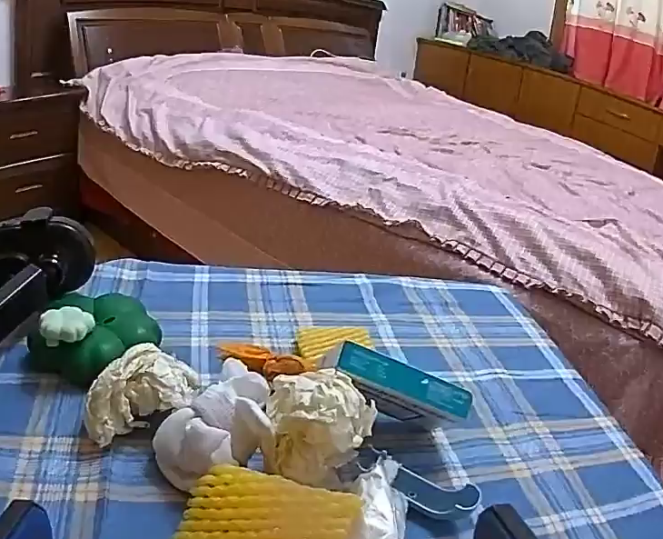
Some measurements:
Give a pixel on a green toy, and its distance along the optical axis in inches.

column 98, row 339, 14 in

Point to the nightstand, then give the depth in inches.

column 10, row 151, 63 in

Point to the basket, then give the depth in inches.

I can't see the basket here.

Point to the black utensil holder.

I can't answer that: there isn't a black utensil holder in the photo.

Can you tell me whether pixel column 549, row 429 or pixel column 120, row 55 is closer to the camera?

Pixel column 549, row 429.

